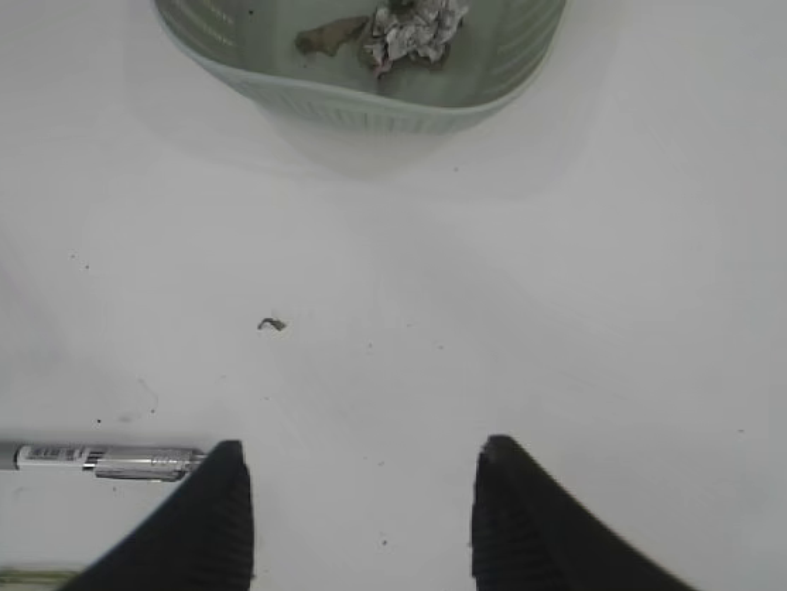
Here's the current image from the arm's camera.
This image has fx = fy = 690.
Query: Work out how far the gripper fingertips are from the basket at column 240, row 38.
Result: ~271mm.
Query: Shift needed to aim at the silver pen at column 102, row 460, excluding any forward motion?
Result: Left 120mm and down 131mm.
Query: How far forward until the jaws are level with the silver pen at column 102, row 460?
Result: ~180mm.
